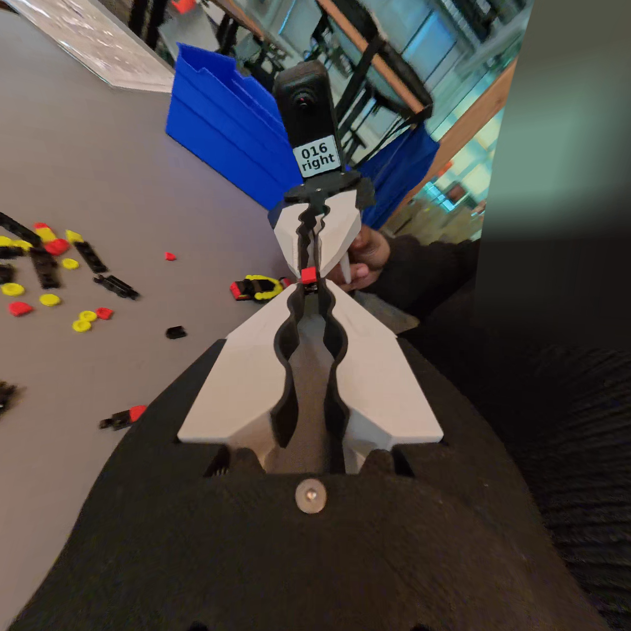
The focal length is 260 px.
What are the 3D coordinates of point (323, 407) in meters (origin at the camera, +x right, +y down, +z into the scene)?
(0.007, 0.088, 0.254)

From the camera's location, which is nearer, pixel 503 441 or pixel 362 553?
pixel 362 553

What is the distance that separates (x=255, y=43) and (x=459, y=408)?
5.047 meters

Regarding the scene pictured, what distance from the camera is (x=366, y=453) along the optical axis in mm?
72

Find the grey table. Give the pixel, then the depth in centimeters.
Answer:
(119, 191), 25.8 centimeters

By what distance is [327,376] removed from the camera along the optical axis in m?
0.286

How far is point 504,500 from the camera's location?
53mm

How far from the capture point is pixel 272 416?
69mm

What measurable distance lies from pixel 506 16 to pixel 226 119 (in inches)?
218.36

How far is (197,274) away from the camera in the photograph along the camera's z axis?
0.258 m

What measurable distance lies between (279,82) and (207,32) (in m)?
3.227

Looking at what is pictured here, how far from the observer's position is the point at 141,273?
219mm

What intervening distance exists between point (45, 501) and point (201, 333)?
12.5 centimetres

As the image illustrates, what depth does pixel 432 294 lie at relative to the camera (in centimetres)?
38.4

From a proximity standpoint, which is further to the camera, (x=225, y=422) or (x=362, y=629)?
(x=225, y=422)

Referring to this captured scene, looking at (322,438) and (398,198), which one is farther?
(398,198)

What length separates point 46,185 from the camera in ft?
0.696

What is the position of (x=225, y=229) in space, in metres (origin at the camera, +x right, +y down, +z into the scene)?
(-0.112, -0.107, 0.330)
